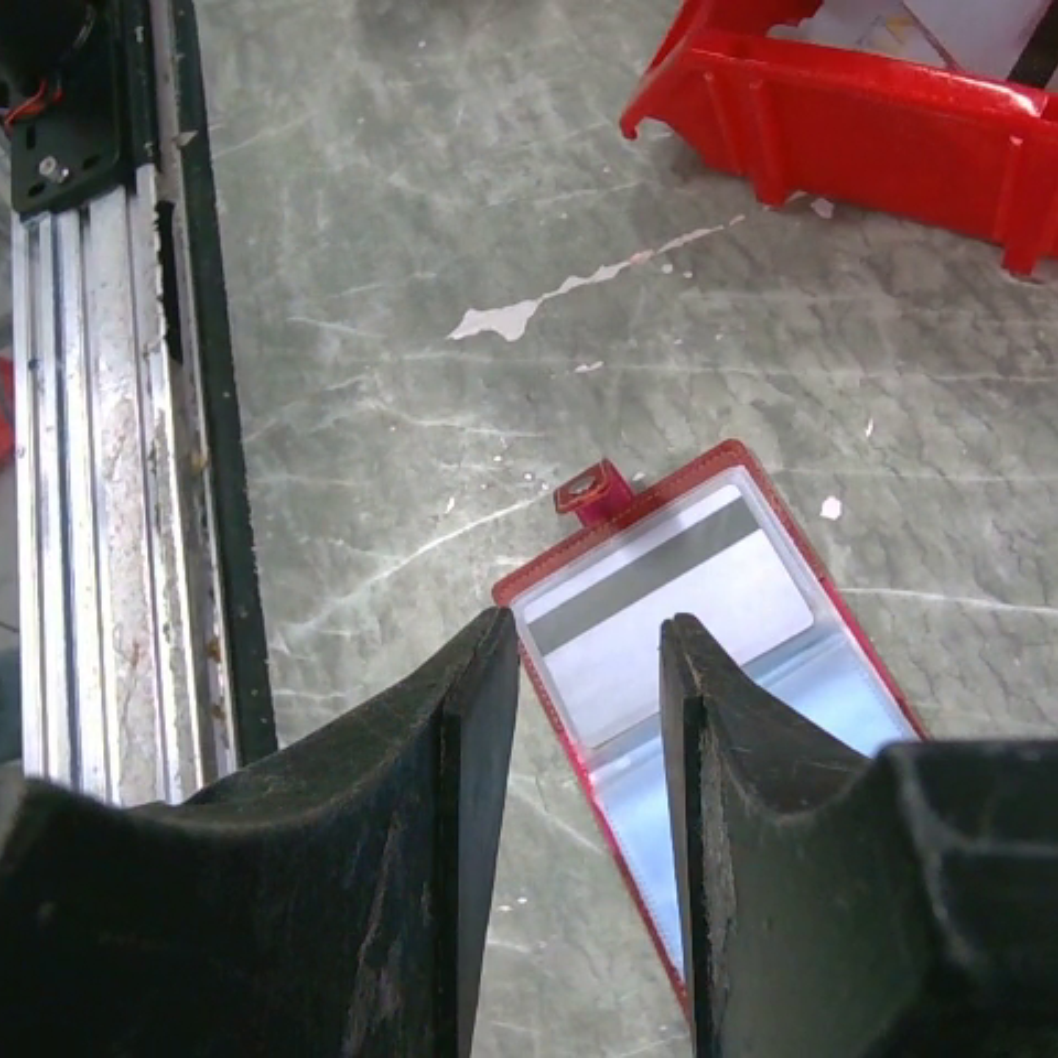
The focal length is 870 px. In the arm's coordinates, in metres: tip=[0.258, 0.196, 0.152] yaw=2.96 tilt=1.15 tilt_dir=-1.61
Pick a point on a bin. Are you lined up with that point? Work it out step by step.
Bin: pixel (1032, 170)
Going straight down, the gripper lands at: (743, 679)
Error right in the image ≈ 0.092 m
Error up in the image ≈ 0.131 m
Image right, in the arm's axes = (cos(yaw), sin(yaw)) = (cos(2.96), sin(2.96)) = (-0.984, 0.181)
Image up, in the arm's axes = (-sin(yaw), cos(yaw)) = (-0.181, -0.984)
Move = error right * image right + error up * image up = 0.092 * (-0.984, 0.181) + 0.131 * (-0.181, -0.984) = (-0.114, -0.112) m
New position = tip + move = (0.258, 0.196) + (-0.114, -0.112) = (0.144, 0.084) m
Length of the move = sqrt((-0.114)^2 + (-0.112)^2) = 0.160 m
Lined up (within 0.02 m)? 0.160 >= 0.02, so no
